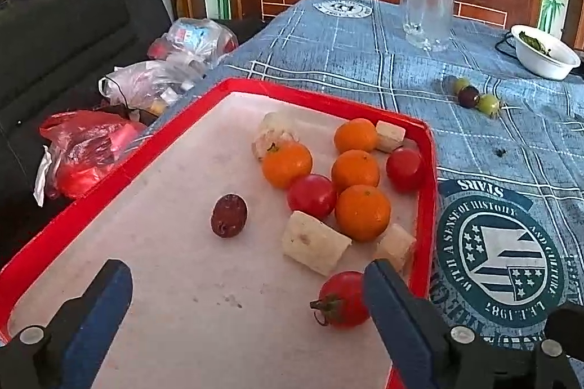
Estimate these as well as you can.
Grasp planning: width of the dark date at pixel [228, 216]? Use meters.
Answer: 0.021
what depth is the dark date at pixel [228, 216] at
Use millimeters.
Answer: 206
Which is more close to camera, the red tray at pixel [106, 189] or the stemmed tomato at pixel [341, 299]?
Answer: stemmed tomato
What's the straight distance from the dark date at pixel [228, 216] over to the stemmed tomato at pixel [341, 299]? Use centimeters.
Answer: 8.5
